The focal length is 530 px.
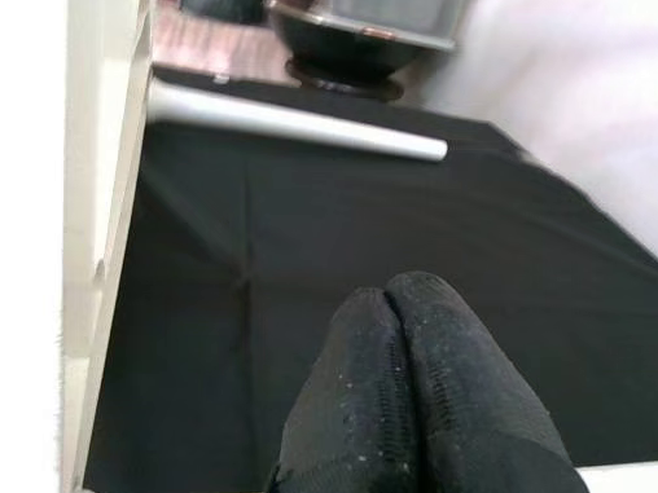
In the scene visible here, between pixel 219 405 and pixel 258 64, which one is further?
pixel 258 64

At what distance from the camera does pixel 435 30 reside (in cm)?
99.1

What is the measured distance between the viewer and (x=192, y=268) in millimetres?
366

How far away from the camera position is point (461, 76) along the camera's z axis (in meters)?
1.025

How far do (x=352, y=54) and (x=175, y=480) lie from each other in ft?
2.994

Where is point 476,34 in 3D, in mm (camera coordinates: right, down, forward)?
(280, -404, 981)

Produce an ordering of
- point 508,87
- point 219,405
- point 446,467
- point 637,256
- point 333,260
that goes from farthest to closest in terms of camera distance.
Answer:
point 508,87 → point 637,256 → point 333,260 → point 219,405 → point 446,467

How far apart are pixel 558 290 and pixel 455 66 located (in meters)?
0.699

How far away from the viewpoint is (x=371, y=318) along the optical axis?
7.9 centimetres

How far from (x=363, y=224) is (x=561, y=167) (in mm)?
468

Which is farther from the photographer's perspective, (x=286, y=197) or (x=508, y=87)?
(x=508, y=87)

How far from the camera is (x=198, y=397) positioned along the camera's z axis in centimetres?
27.6

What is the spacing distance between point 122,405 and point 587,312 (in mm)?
379

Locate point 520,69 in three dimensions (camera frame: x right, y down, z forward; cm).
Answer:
(32.6, -30.3, 87.8)

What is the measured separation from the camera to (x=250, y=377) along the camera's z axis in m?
0.296

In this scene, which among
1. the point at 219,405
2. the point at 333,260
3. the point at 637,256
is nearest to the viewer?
the point at 219,405

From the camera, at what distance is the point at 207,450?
0.818 feet

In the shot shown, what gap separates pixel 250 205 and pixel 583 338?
0.297 metres

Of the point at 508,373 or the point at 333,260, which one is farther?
the point at 333,260

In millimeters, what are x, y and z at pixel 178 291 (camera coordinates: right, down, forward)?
(-96, 29, 343)

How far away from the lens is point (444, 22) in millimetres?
983

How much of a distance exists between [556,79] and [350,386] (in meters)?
0.880

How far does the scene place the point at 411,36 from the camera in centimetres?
98.4
